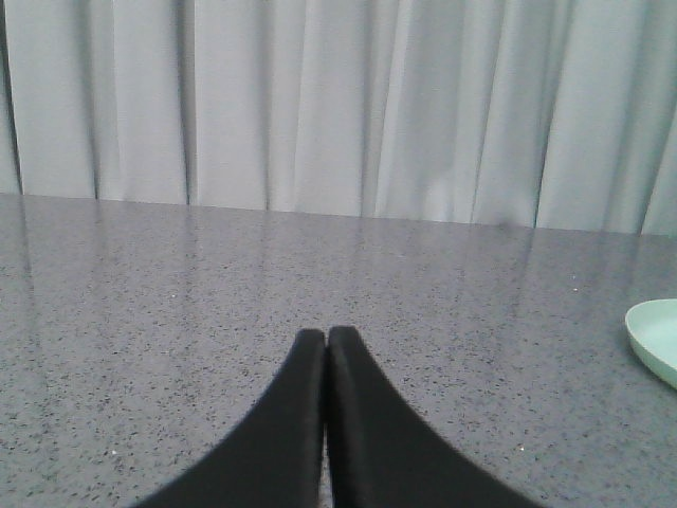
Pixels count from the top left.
The spot at pixel (639, 153) lies at roughly 76 centimeters from the camera.
The spot at pixel (452, 384) lies at a distance from the spot at pixel (639, 153) of about 58 centimeters.
A string stretched from the spot at pixel (601, 471) to the spot at pixel (562, 43) would measure 62 centimeters.
From the spot at pixel (84, 83) to the spot at pixel (507, 193) it is 63 centimeters.
Looking through the camera, the spot at pixel (165, 168) is about 76 centimeters away.
The difference in camera distance, the spot at pixel (84, 83) minus the spot at pixel (452, 384), is 38 centimeters.
The spot at pixel (601, 471) is at a depth of 29 centimeters.
From the lens, the spot at pixel (507, 193) is about 76 centimeters away.
